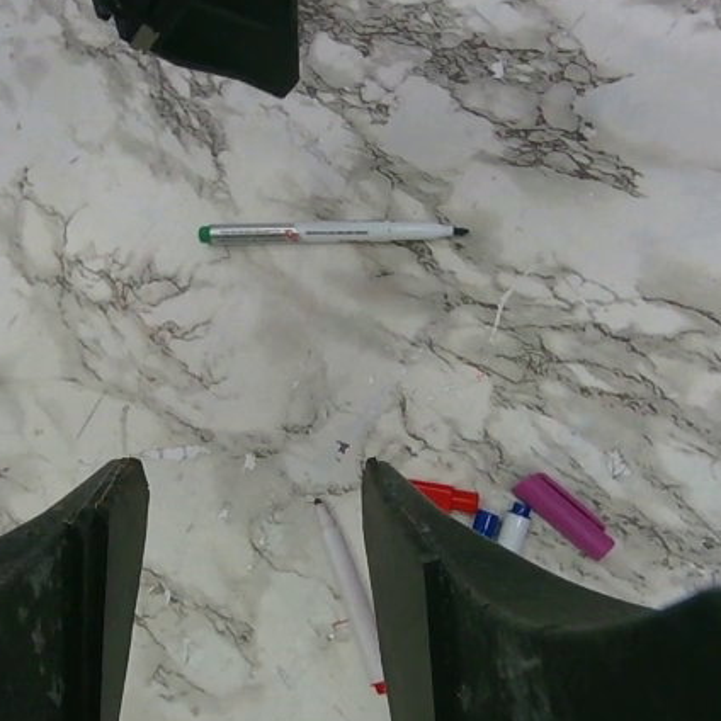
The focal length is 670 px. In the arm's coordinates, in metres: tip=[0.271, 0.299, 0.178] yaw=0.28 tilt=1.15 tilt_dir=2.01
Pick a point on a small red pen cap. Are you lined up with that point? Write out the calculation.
Small red pen cap: pixel (470, 505)
Where the gripper would land if lowered vertically: (388, 518)
Gap right in the image ~ 0.036 m
Gap up in the image ~ 0.003 m
Image right, in the arm's axes = (cos(yaw), sin(yaw)) = (cos(0.28), sin(0.28)) = (0.961, 0.276)
Image up, in the arm's axes = (-sin(yaw), cos(yaw)) = (-0.276, 0.961)
Move = gap right * image right + gap up * image up = 0.036 * (0.961, 0.276) + 0.003 * (-0.276, 0.961) = (0.034, 0.013) m
Target = tip + move = (0.271, 0.299) + (0.034, 0.013) = (0.305, 0.312) m
Distance to move = sqrt(0.034**2 + 0.013**2) = 0.036 m
Lined up (within 0.02 m)? 0.036 >= 0.02, so no
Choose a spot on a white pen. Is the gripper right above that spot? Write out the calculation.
White pen: pixel (308, 232)
Where the gripper would land if lowered vertically: (388, 518)
Gap right in the image ~ -0.029 m
Gap up in the image ~ 0.137 m
Image right, in the arm's axes = (cos(yaw), sin(yaw)) = (cos(0.28), sin(0.28)) = (0.961, 0.276)
Image up, in the arm's axes = (-sin(yaw), cos(yaw)) = (-0.276, 0.961)
Move = gap right * image right + gap up * image up = -0.029 * (0.961, 0.276) + 0.137 * (-0.276, 0.961) = (-0.066, 0.124) m
Target = tip + move = (0.271, 0.299) + (-0.066, 0.124) = (0.205, 0.423) m
Distance to move = sqrt((-0.066)**2 + 0.124**2) = 0.140 m
Lined up (within 0.02 m)? 0.140 >= 0.02, so no
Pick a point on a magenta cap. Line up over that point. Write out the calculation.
Magenta cap: pixel (553, 504)
Where the gripper would land if lowered vertically: (388, 518)
Gap right in the image ~ 0.068 m
Gap up in the image ~ 0.002 m
Image right, in the arm's axes = (cos(yaw), sin(yaw)) = (cos(0.28), sin(0.28)) = (0.961, 0.276)
Image up, in the arm's axes = (-sin(yaw), cos(yaw)) = (-0.276, 0.961)
Move = gap right * image right + gap up * image up = 0.068 * (0.961, 0.276) + 0.002 * (-0.276, 0.961) = (0.065, 0.021) m
Target = tip + move = (0.271, 0.299) + (0.065, 0.021) = (0.336, 0.320) m
Distance to move = sqrt(0.065**2 + 0.021**2) = 0.068 m
Already lined up (within 0.02 m)? 0.068 >= 0.02, so no
